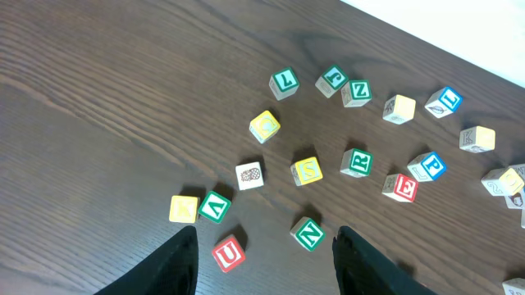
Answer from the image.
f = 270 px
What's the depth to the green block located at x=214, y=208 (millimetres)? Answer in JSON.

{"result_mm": 321}

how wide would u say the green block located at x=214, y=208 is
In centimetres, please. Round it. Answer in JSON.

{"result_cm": 3}

